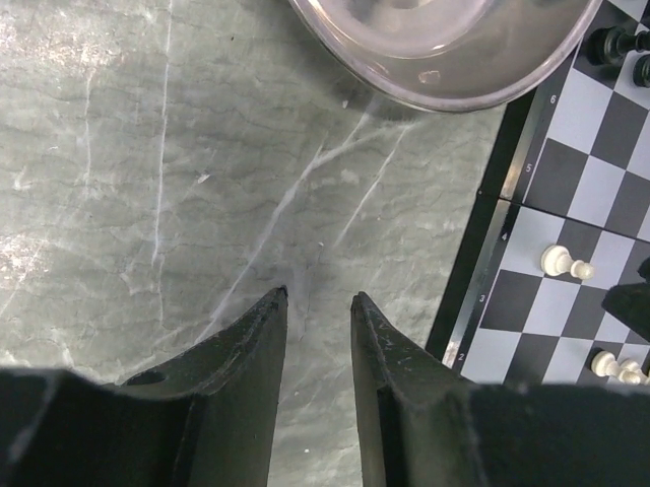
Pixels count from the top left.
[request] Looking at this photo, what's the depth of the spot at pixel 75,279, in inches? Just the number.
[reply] 6.1
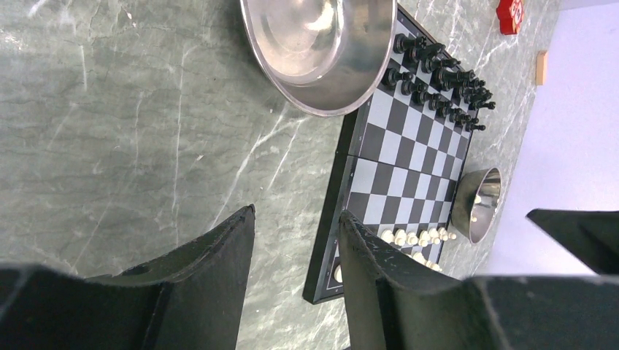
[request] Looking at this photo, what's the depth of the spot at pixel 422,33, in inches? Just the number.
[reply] 12.4
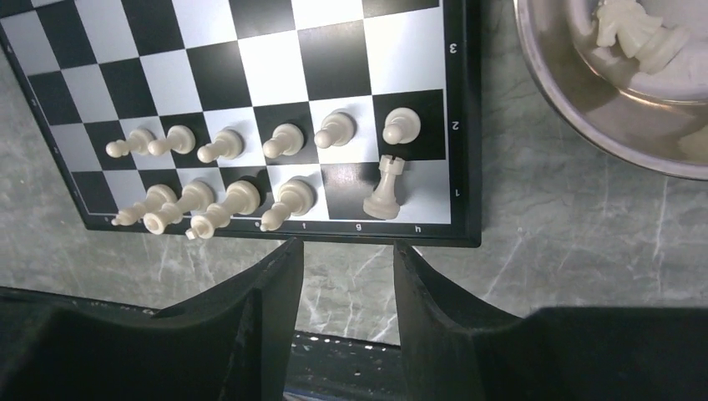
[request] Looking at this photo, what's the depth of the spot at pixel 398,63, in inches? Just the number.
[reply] 6.1
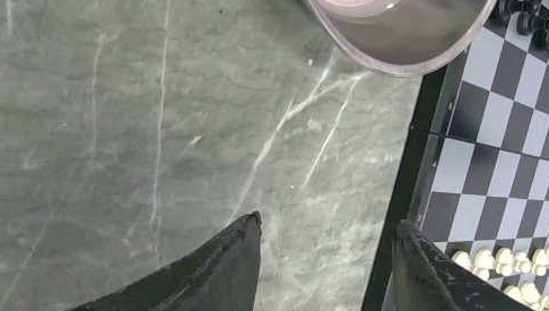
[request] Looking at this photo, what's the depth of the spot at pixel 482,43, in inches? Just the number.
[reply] 10.4
